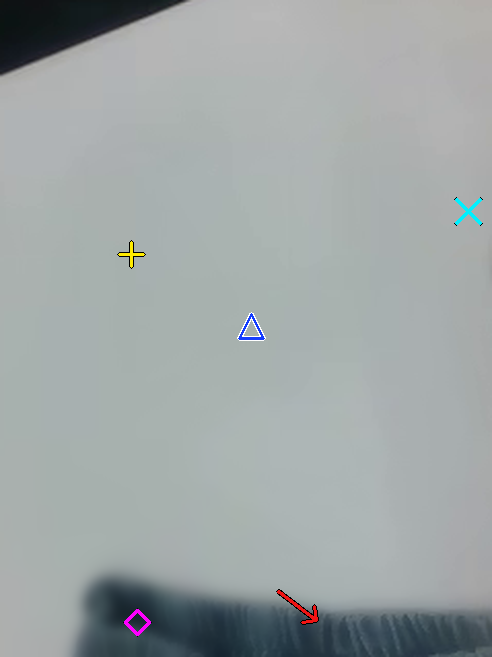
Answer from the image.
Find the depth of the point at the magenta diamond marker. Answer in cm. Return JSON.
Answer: {"result_cm": 56.9}
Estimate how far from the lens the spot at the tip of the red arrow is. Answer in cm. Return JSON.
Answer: {"result_cm": 51.4}
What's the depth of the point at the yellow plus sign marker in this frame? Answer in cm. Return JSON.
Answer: {"result_cm": 55.8}
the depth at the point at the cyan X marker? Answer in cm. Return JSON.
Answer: {"result_cm": 46.9}
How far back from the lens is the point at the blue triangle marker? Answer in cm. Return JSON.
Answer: {"result_cm": 52.5}
